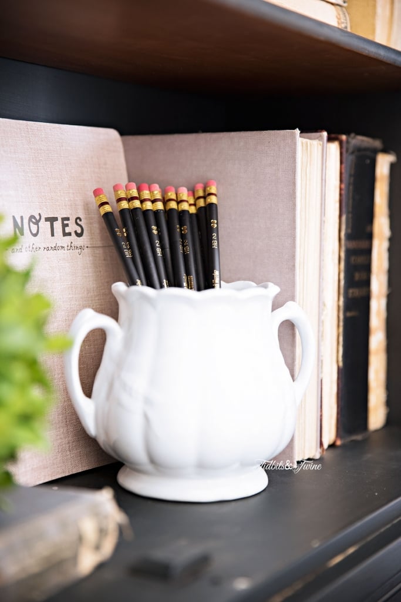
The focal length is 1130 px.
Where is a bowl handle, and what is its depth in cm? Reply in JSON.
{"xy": [73, 360], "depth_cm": 79.1}
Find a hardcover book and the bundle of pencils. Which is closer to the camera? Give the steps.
Hardcover book: pixel (354, 283), depth: about 99.4 cm
Bundle of pencils: pixel (165, 234), depth: about 87.0 cm
Comparison: 87.0 < 99.4
Answer: bundle of pencils
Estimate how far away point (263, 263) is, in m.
0.904
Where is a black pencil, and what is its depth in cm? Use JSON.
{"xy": [142, 236], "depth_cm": 86.2}
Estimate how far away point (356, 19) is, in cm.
92.0
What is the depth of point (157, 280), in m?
0.854
